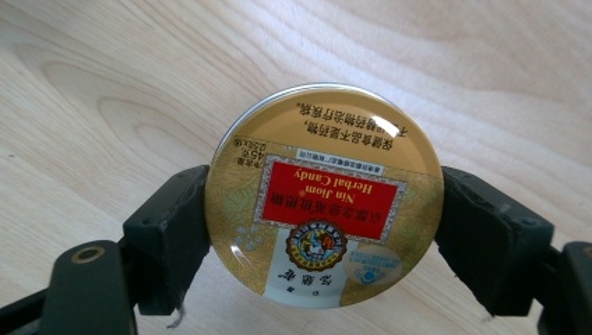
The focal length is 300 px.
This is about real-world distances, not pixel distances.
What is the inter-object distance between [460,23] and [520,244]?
0.395 feet

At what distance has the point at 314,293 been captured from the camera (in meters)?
0.083

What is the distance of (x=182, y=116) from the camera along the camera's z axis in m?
0.147

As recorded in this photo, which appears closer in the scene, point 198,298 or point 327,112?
point 327,112

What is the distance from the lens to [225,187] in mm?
74

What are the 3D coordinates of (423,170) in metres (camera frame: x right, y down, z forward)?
(0.031, 0.001, 0.074)

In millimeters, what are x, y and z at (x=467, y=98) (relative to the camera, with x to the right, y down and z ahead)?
(83, -33, 147)

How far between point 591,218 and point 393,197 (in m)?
0.152

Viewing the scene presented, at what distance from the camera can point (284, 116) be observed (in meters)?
0.069

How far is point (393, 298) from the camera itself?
0.526 feet

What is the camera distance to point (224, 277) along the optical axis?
0.518 feet

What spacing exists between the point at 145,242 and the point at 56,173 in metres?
0.125

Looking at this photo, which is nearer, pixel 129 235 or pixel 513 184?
pixel 129 235

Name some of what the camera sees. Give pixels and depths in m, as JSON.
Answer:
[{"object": "round gold candy tin", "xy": [324, 194], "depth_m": 0.074}]

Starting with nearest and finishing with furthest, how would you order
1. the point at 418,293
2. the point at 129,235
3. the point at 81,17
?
1. the point at 129,235
2. the point at 81,17
3. the point at 418,293

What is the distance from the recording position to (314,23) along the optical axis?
0.141m

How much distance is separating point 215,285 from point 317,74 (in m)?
0.119

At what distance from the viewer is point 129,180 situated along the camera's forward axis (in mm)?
151
